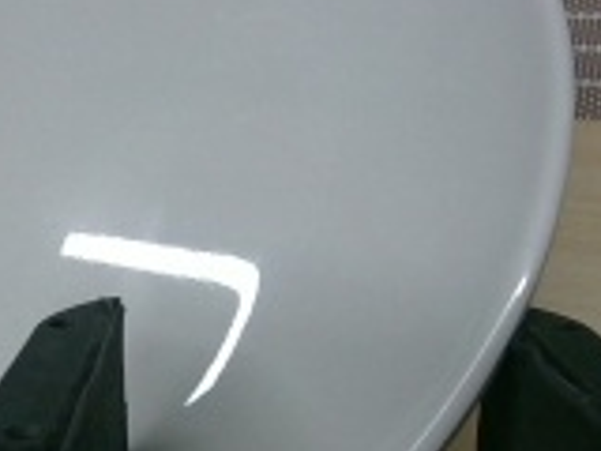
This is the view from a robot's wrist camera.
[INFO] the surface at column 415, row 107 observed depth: 10.9 cm
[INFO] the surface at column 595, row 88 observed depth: 21.6 cm
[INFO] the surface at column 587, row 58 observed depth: 22.3 cm
